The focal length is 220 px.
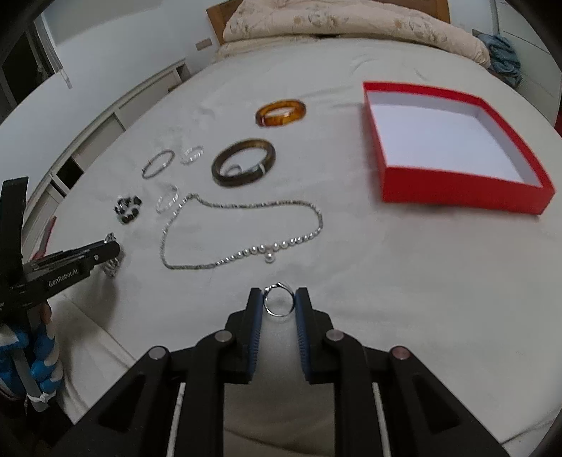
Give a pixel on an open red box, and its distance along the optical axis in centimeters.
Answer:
[460, 189], 12.4 centimeters

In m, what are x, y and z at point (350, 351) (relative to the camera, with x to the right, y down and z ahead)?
(0.024, 0.042, 0.064)

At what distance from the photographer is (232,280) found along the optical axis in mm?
155

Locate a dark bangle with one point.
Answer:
(243,167)

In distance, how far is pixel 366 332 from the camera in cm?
11.2

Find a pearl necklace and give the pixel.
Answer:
(243, 229)

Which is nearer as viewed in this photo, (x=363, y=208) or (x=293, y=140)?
(x=363, y=208)

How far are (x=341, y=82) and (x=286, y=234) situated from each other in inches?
14.10

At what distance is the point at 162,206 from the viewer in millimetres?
237

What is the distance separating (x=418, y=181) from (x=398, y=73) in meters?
0.43

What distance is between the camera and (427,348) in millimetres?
94

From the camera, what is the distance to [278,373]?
109 millimetres

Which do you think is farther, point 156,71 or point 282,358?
point 156,71

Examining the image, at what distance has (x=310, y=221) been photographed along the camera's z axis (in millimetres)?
170

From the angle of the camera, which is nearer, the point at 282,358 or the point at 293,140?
the point at 282,358

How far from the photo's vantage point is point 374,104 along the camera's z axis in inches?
10.26

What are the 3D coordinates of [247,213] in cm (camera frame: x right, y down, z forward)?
(-2.9, -1.3, 19.1)

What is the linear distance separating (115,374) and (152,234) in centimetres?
15.6

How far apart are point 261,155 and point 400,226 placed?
0.550 feet

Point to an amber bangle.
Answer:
(281, 112)

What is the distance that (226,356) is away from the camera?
0.214 ft

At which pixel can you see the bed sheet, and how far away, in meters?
(389, 282), 0.126 meters

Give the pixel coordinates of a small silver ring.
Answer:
(278, 300)
